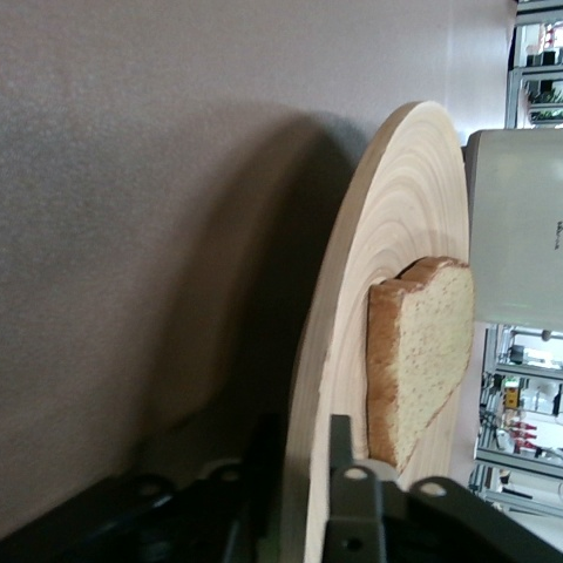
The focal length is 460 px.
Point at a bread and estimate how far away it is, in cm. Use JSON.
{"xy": [424, 353], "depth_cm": 27.7}
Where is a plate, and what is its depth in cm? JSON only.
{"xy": [395, 257], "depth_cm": 26.3}
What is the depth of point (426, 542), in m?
0.106
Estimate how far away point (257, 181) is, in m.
0.158
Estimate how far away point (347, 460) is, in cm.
12.9
